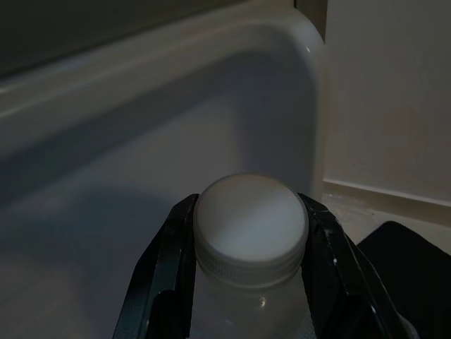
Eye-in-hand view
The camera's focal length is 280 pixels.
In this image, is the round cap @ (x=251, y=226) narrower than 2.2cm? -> no
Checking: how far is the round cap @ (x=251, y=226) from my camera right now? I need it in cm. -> 8cm
